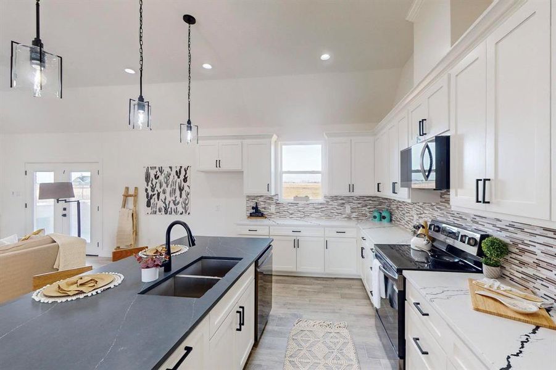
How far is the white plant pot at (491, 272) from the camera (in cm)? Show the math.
Opposite edges: (482, 271), (501, 271)
Real size ≈ 13.1 cm
Size in the image = 501 − 482 = 19 px
Focal length ≈ 230 px
Distance = focal length × real size / size in the image = 230 × 13.1 / 19 = 158.6 cm
